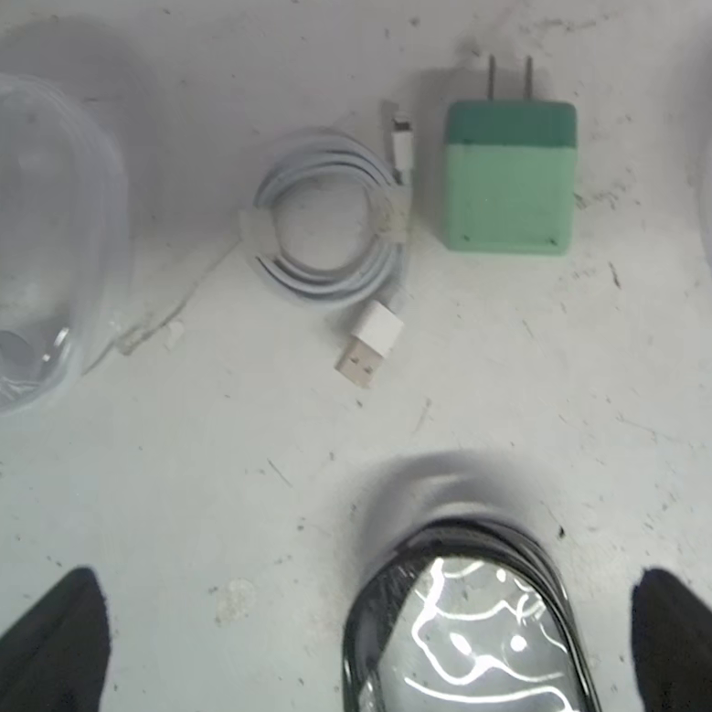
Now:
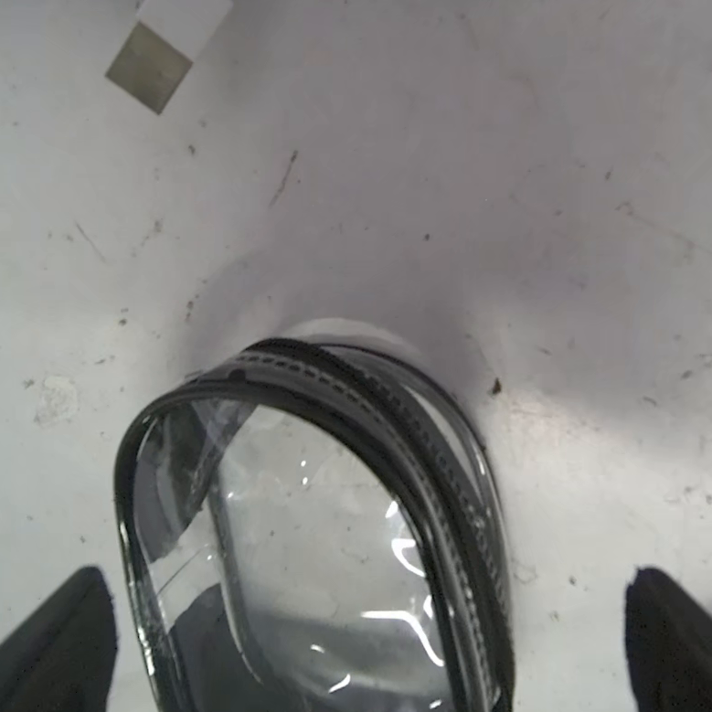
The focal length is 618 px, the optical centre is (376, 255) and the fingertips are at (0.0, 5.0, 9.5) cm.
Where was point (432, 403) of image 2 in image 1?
[529, 548]
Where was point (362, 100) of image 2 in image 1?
[470, 369]
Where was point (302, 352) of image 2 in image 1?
[463, 524]
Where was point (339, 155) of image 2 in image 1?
[457, 401]
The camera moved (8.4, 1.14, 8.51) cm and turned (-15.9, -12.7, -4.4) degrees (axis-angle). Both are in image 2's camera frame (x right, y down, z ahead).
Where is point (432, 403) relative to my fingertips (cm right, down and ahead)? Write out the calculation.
Same point in image 1: (529, 548)
Lens distortion: small
Without the rotation = (529, 548) rotated by (15.9, 12.7, 4.4) degrees = (647, 387)
Shift in x = 647 - 432 = 215 px
Pixels from centre = 647 - 376 = 271 px
Depth = (focal length * move right - pixels from centre * move ahead) / shift = (618 * 8.4 - 271 * 8.51) / 215 = (5191.2 - 2306.21) / 215 = 2884.99 / 215 = 13.4 cm
Right of the camera: about 1.2 cm
Down from the camera: about 3.0 cm
From the fingertips = (right, down, depth) - fingertips = (1.2, 3.0, 13.4) - (0.0, 5.0, 9.5) = (1.2, -2.0, 3.9) cm
Between the fingers? no
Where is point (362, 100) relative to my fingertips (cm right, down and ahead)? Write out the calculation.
Same point in image 1: (470, 369)
Lens distortion: small
Without the rotation = (470, 369) rotated by (15.9, 12.7, 4.4) degrees = (613, 210)
Shift in x = 613 - 362 = 251 px
Pixels from centre = 613 - 376 = 237 px
Depth = (focal length * move right - pixels from centre * move ahead) / shift = (618 * 8.4 - 237 * 8.51) / 251 = (5191.2 - 2016.87) / 251 = 3174.33 / 251 = 12.6 cm
Right of the camera: about -0.3 cm
Down from the camera: about -3.0 cm
From the fingertips = (right, down, depth) - fingertips = (-0.3, -3.0, 12.6) - (0.0, 5.0, 9.5) = (-0.3, -8.0, 3.1) cm
Between the fingers? no
